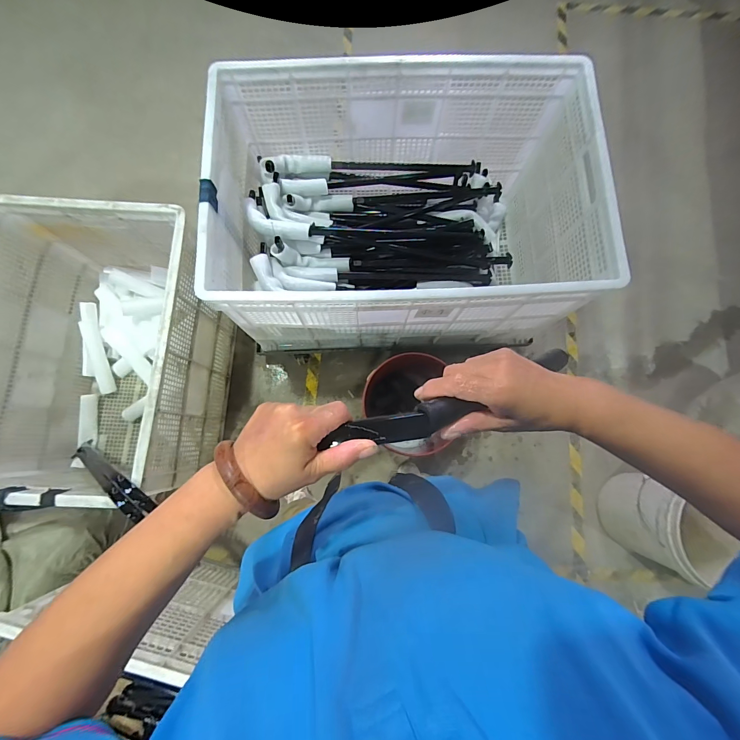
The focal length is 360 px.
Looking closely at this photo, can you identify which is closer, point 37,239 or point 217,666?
point 217,666

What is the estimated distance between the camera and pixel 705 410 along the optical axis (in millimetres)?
1295

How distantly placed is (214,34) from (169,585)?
8.895 ft

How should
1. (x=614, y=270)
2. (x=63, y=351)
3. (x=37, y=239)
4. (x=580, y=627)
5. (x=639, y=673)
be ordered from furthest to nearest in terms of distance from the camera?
(x=63, y=351) → (x=37, y=239) → (x=614, y=270) → (x=580, y=627) → (x=639, y=673)

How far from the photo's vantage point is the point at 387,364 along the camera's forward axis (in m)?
1.052

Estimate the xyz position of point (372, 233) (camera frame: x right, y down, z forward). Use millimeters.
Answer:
(8, -472, 1224)

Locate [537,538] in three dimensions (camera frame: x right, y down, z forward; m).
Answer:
(0.645, 0.651, 1.373)

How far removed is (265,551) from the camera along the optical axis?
0.452m

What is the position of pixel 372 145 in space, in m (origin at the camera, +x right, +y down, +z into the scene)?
(0.008, -0.804, 1.271)

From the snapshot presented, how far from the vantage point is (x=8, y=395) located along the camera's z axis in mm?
1110

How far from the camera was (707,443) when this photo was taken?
313 mm

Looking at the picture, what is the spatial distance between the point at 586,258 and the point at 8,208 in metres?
1.726

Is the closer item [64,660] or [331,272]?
[64,660]

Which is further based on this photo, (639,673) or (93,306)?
(93,306)

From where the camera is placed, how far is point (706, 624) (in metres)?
0.201

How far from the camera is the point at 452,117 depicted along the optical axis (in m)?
1.167

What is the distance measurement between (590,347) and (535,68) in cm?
101.7

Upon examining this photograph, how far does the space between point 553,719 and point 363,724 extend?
0.294 feet

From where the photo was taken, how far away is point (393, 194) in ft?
4.774

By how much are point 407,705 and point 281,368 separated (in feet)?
4.425

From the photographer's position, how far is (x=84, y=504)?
842 millimetres

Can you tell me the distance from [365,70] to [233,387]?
3.837 feet

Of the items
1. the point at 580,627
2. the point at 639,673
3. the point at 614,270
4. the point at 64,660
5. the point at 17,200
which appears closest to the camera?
the point at 639,673
